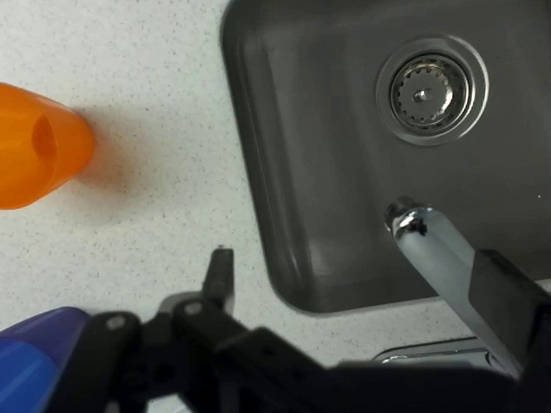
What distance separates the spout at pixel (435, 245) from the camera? 19 cm.
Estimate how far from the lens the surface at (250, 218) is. 35 cm.
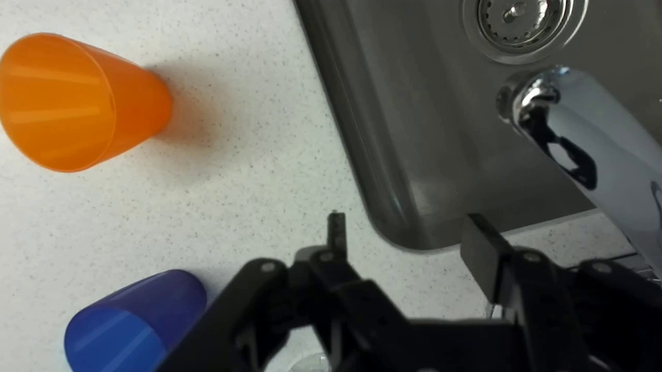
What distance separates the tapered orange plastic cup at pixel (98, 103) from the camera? 29 cm.
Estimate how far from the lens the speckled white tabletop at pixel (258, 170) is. 30 cm.
